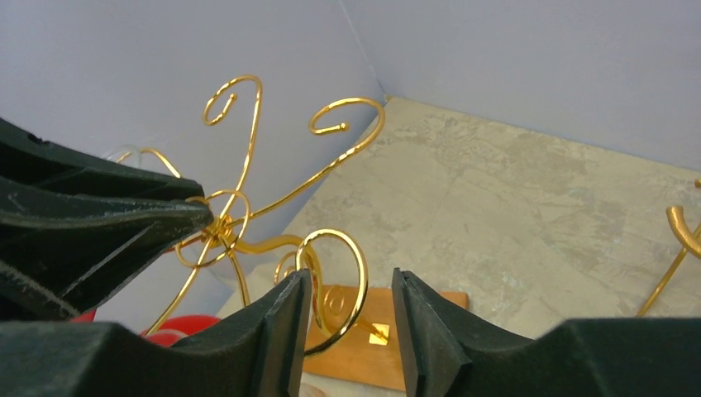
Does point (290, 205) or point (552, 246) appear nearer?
point (552, 246)

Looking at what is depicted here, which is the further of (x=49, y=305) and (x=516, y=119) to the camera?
(x=516, y=119)

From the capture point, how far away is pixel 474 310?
439mm

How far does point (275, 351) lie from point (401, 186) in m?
0.517

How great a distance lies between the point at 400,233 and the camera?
21.24 inches

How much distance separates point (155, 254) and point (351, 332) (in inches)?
12.97

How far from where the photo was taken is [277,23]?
0.527 metres

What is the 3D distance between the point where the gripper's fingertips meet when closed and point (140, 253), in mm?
118

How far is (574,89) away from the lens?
0.439m

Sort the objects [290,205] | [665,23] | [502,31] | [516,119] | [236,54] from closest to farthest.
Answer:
[665,23]
[502,31]
[236,54]
[516,119]
[290,205]

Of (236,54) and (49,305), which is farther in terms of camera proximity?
(236,54)

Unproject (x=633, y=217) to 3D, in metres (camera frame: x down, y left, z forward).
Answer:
(0.017, -0.326, 0.418)

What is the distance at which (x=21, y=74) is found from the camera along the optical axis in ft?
1.193

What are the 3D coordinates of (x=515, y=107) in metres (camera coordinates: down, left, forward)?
(-0.141, -0.232, 0.525)

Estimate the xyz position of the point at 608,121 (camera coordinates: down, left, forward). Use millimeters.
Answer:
(-102, -313, 442)

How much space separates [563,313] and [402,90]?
0.463 m

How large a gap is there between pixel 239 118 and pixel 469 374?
55.1cm

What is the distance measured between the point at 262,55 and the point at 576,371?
574 millimetres

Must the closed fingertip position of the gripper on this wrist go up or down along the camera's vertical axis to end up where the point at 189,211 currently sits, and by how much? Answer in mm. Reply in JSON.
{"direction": "up", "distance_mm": 22}

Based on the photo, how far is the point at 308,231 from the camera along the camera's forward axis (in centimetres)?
61.8

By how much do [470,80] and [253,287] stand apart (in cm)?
48.1

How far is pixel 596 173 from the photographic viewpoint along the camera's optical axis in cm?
46.4

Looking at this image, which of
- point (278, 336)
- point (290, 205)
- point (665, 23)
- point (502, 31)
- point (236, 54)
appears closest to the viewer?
point (278, 336)

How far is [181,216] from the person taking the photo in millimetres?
187

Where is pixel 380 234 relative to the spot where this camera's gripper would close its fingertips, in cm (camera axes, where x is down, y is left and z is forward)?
(2.2, -3.8, 40.6)

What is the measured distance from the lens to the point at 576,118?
47.0 centimetres

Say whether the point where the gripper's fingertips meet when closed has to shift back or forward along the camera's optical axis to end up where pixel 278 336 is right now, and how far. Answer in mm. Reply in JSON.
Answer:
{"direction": "back", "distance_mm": 65}
